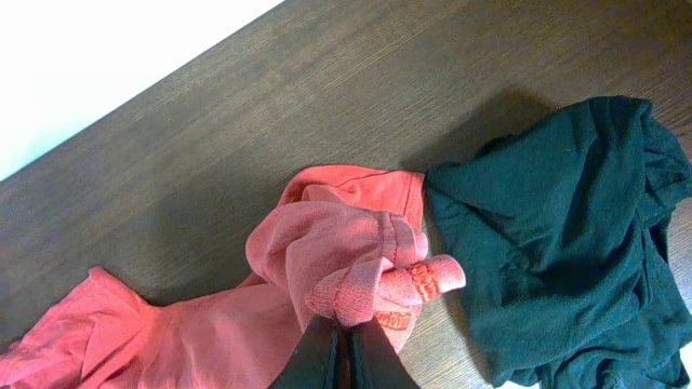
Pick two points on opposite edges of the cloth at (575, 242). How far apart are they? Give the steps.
Actual size ≈ 22.0 cm
Opposite edges: (443, 242), (665, 242)
Size in pixels = 665 − 443 = 222 px
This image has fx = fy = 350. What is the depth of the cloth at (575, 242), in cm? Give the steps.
Distance = focal length × actual size / size in pixels = 350 × 22.0 / 222 = 34.7 cm
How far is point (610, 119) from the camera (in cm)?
30.9
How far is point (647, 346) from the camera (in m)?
0.337
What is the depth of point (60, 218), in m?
0.456
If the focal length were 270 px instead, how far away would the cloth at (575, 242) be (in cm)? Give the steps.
Distance = focal length × actual size / size in pixels = 270 × 22.0 / 222 = 26.8 cm
